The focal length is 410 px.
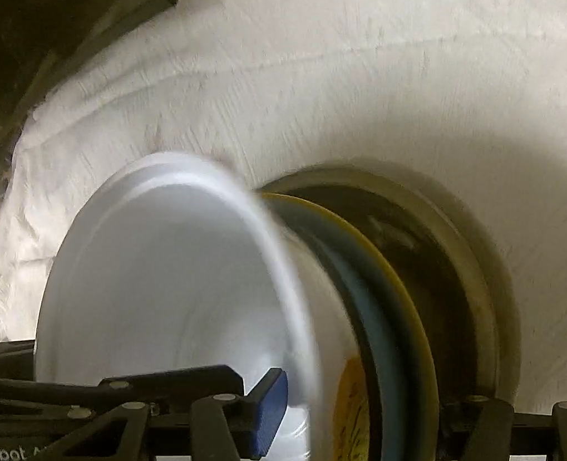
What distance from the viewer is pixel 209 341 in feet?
0.549

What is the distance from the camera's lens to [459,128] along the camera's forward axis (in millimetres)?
220

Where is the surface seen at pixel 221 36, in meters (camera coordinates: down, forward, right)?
(-0.173, 0.341, -0.060)

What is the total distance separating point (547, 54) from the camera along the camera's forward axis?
193mm

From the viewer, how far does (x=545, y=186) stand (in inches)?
7.19

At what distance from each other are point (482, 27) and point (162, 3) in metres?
0.251

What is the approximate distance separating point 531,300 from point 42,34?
1.632 ft

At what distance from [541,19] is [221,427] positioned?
0.884 ft

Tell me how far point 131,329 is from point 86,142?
339 millimetres

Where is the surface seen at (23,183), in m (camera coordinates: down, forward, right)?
(-0.087, 0.585, -0.429)

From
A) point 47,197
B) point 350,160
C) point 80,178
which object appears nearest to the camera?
point 350,160

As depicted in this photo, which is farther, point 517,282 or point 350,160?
point 350,160

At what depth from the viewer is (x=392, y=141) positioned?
246 mm

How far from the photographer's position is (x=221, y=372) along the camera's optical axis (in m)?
0.128

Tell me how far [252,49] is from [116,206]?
0.801 feet

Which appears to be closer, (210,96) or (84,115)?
(210,96)

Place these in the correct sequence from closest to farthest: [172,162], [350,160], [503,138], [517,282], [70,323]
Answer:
[172,162] → [70,323] → [517,282] → [503,138] → [350,160]

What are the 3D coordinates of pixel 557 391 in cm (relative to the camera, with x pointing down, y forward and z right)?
(7.3, 15.2, 12.6)

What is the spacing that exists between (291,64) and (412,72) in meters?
0.101

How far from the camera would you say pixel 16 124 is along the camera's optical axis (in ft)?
2.047

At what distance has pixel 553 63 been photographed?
19.0cm

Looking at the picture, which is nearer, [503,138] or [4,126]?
[503,138]

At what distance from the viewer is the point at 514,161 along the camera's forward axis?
19.6 centimetres
